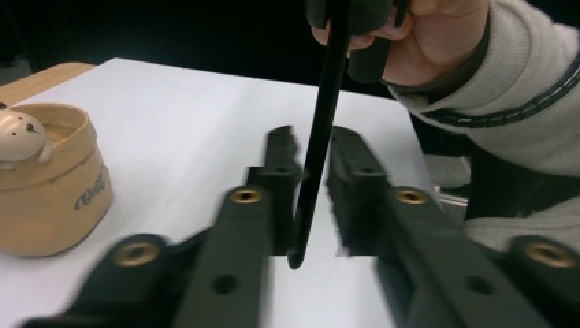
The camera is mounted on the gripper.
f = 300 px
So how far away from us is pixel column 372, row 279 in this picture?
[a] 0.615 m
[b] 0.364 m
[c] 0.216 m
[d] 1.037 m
c
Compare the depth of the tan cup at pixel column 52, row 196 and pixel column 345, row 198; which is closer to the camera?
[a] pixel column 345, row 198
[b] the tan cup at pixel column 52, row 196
a
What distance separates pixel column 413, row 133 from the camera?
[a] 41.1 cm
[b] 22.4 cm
a
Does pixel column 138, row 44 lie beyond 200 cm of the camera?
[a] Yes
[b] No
b
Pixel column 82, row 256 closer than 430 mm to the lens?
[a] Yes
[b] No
a
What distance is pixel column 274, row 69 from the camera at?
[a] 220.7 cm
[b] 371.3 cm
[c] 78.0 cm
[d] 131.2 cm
c
